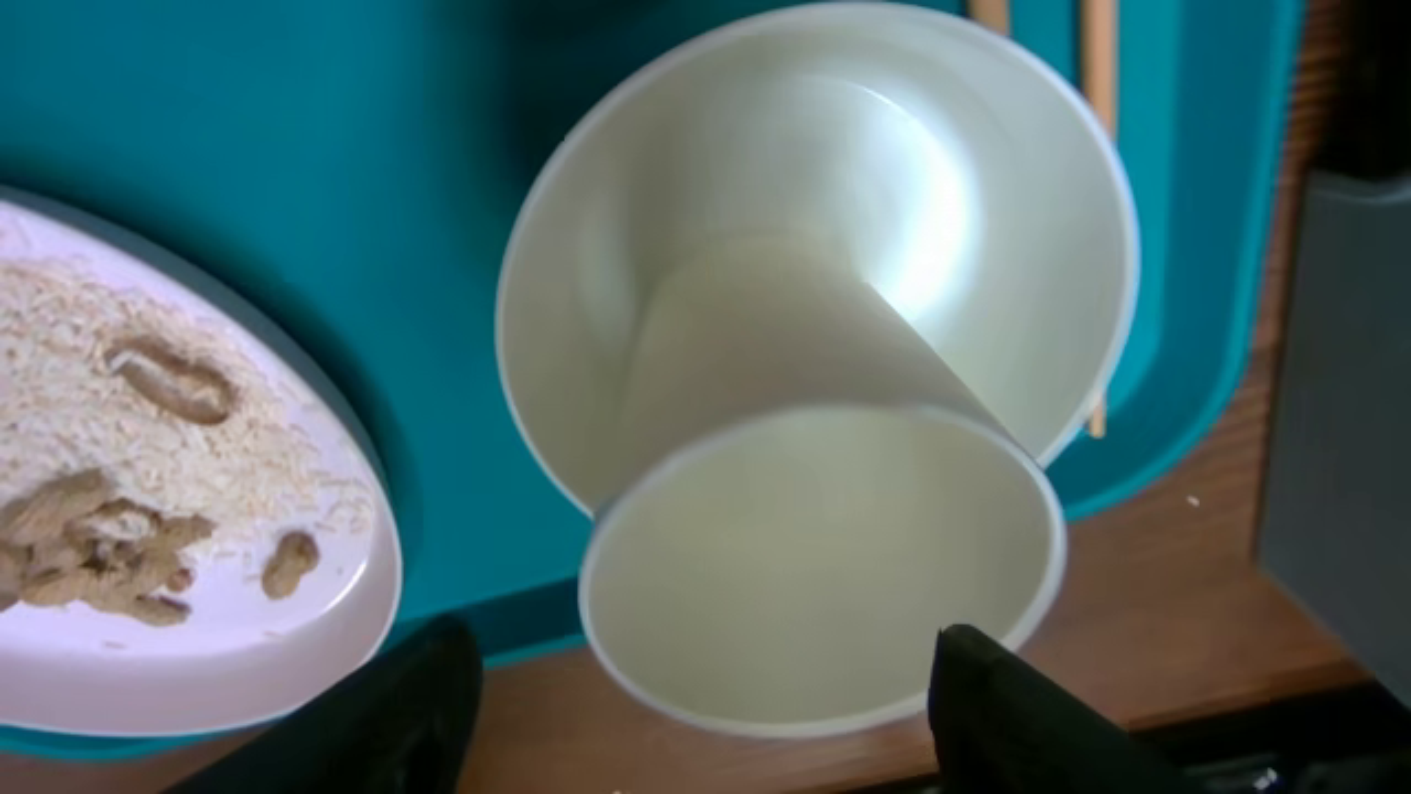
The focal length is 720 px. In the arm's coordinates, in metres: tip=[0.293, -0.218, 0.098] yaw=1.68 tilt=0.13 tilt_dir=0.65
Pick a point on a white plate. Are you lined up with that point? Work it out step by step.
White plate: at (111, 676)
Where the gripper would land: (679, 313)
Error right in the picture ≈ -0.190 m
Error up in the picture ≈ -0.125 m
Picture right, in the arm's axes = (cos(yaw), sin(yaw)) = (cos(1.68), sin(1.68)) = (-0.109, 0.994)
Picture up, in the arm's axes = (-sin(yaw), cos(yaw)) = (-0.994, -0.109)
Move = error right × picture right + error up × picture up = -0.190 × (-0.109, 0.994) + (-0.125) × (-0.994, -0.109) = (0.145, -0.175) m
Goal = tip + move = (0.293, -0.218) + (0.145, -0.175) = (0.438, -0.393) m
Distance to move = √(0.145² + (-0.175)²) = 0.227 m
Lined up (within 0.02 m)? 0.227 ≥ 0.02, so no
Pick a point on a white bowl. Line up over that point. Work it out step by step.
White bowl: at (849, 133)
Where the gripper would land: (679, 313)
Error right in the picture ≈ 0.036 m
Error up in the picture ≈ 0.046 m
Picture right, in the arm's axes = (cos(yaw), sin(yaw)) = (cos(1.68), sin(1.68)) = (-0.109, 0.994)
Picture up, in the arm's axes = (-sin(yaw), cos(yaw)) = (-0.994, -0.109)
Move = error right × picture right + error up × picture up = 0.036 × (-0.109, 0.994) + 0.046 × (-0.994, -0.109) = (-0.050, 0.031) m
Goal = tip + move = (0.293, -0.218) + (-0.050, 0.031) = (0.243, -0.187) m
Distance to move = √((-0.050)² + 0.031²) = 0.059 m
Already lined up (within 0.02 m)? 0.059 ≥ 0.02, so no
